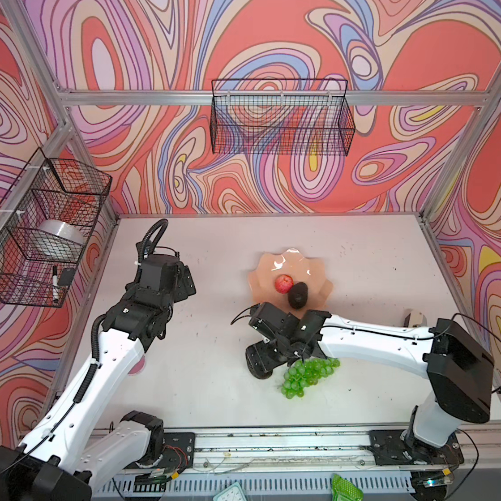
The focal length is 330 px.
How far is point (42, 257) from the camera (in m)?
0.759
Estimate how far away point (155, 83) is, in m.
0.914
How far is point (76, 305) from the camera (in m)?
1.021
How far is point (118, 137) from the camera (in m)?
1.024
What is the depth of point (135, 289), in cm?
57.8
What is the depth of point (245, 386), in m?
0.838
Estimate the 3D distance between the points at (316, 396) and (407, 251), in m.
0.612
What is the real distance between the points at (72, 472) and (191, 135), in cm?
88.6
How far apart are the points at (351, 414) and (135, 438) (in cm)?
51.5
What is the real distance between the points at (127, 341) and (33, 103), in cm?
71.6
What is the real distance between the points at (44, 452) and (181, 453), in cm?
42.1
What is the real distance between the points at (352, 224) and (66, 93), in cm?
100.1
